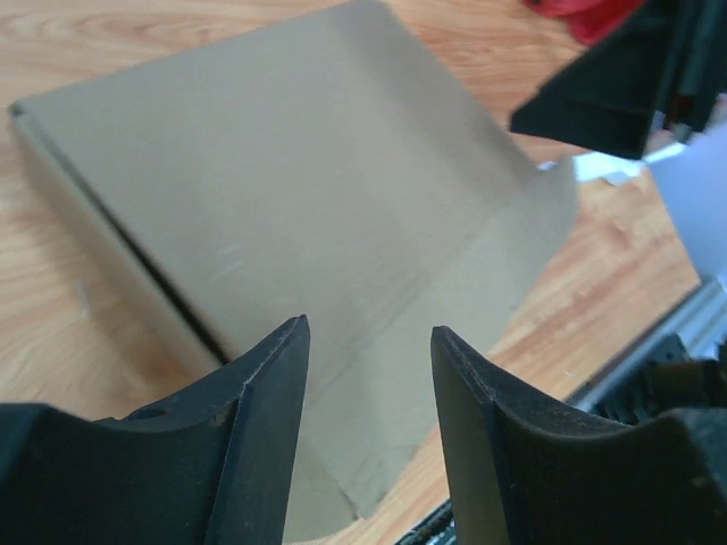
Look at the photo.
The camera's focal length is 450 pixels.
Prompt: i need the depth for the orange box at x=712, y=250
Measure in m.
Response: orange box not found

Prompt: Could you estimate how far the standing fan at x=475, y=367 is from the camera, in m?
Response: not visible

